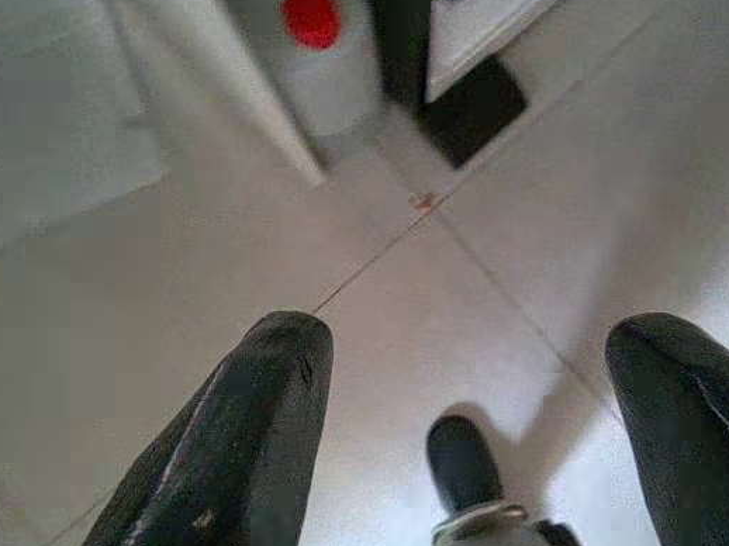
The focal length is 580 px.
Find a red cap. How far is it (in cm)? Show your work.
Pixel: (310, 6)
Endpoints: (285, 24), (337, 9)
Size in the image = √((337 - 285)² + (24 - 9)²) = 54 px
True size ≈ 4.3 cm
Depth = focal length × true size / size in the image = 580 × 4.3 / 54 = 46.2 cm
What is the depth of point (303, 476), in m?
0.084
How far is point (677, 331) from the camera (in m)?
0.091
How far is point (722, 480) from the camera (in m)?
0.067
